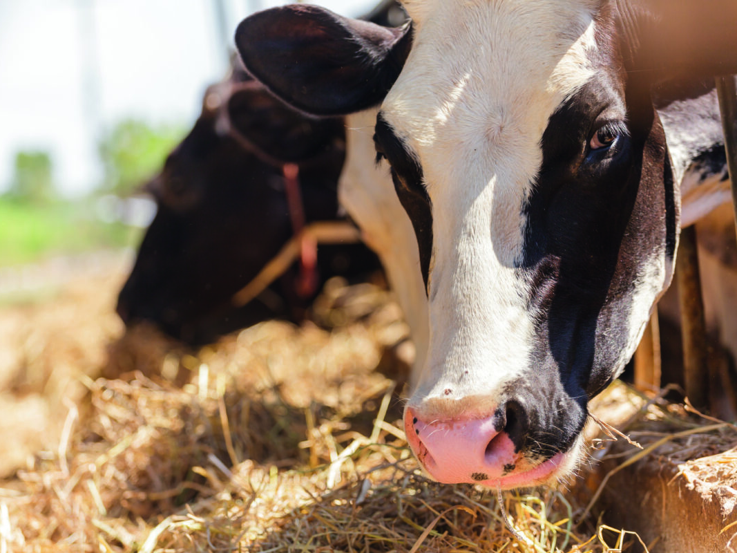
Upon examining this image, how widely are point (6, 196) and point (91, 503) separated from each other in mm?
13984

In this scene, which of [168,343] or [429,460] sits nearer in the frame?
[429,460]

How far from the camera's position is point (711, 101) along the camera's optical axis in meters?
2.17

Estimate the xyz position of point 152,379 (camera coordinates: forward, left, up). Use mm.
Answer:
(4018, 1224, -586)

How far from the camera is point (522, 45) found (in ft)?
5.34

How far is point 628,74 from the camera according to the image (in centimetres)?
173

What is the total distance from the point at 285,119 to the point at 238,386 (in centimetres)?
128

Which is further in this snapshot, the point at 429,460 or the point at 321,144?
the point at 321,144

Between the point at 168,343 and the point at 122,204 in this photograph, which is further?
the point at 122,204

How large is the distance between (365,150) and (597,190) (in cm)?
140

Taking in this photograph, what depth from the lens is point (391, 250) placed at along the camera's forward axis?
9.72 feet

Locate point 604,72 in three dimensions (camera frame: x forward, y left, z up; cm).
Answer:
(163, -54, 47)

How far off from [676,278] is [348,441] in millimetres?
1283

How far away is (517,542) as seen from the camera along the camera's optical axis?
1717mm

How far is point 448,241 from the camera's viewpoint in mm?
1591

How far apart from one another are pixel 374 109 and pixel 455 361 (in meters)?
1.30

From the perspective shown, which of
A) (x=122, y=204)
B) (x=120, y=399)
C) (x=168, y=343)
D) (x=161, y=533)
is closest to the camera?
(x=161, y=533)

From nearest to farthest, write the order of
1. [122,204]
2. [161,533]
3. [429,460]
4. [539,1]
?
[429,460] → [539,1] → [161,533] → [122,204]

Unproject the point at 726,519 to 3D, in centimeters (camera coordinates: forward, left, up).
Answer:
(149, -74, -50)

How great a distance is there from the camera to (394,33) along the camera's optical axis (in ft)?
7.02

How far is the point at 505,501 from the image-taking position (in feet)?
6.14

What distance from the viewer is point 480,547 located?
1724 mm

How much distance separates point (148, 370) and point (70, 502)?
6.07 ft
